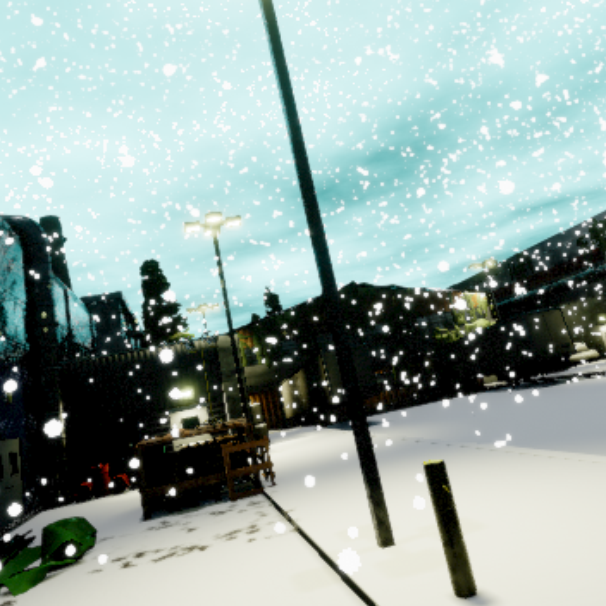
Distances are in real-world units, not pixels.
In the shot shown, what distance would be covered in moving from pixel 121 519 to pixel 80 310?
22471 mm

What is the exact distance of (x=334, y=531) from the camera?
858 centimetres

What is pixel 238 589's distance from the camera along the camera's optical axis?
7.26 meters

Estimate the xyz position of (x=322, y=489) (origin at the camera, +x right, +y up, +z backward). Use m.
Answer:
(0.37, -3.92, -12.21)

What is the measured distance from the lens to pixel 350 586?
21.5 ft

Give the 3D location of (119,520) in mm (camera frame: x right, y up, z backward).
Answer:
(-4722, -5469, -14389)

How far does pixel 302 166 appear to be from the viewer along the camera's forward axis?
26.5 ft

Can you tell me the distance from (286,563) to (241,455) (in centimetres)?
926

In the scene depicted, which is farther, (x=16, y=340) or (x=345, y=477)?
(x=16, y=340)

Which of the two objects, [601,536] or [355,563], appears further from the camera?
[601,536]

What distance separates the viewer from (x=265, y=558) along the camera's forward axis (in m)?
8.41

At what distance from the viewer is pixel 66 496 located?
19.9 m

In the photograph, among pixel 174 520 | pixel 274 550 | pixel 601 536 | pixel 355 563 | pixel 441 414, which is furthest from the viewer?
pixel 441 414

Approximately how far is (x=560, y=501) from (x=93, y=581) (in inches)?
279

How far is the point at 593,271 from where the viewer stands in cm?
4414

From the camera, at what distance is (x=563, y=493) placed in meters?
8.21

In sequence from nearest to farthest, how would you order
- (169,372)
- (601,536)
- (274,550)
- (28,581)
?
(601,536)
(274,550)
(28,581)
(169,372)

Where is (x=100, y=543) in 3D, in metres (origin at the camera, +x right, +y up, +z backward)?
(-4.32, -5.01, -11.97)

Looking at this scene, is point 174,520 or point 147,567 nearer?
point 147,567

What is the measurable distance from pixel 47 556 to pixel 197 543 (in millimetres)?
2913

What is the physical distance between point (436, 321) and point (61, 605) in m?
42.6

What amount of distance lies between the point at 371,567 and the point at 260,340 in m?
38.1

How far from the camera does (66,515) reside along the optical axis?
682 inches
